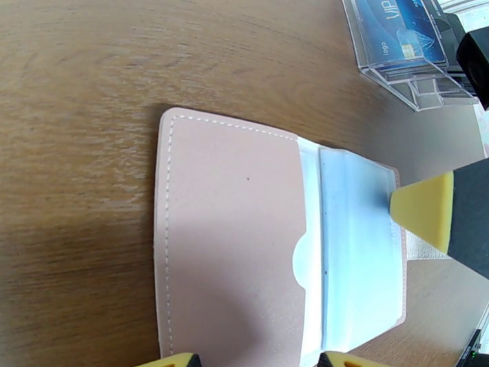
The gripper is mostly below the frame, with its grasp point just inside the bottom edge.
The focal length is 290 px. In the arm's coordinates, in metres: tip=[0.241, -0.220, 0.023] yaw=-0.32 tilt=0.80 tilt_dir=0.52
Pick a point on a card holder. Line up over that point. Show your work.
Card holder: pixel (227, 256)
Where the gripper would land: (245, 346)
Error right in the picture ≈ -0.008 m
Error up in the picture ≈ 0.035 m
Picture right, in the arm's axes = (cos(yaw), sin(yaw)) = (cos(-0.32), sin(-0.32)) = (0.949, -0.315)
Picture up, in the arm's axes = (-sin(yaw), cos(yaw)) = (0.315, 0.949)
Move = error right × picture right + error up × picture up = -0.008 × (0.949, -0.315) + 0.035 × (0.315, 0.949) = (0.003, 0.036) m
Goal = tip + move = (0.241, -0.220) + (0.003, 0.036) = (0.244, -0.184) m
Length of the move = √(0.003² + 0.036²) = 0.036 m
Lined up to begin with (within 0.02 m)? 0.036 ≥ 0.02, so no
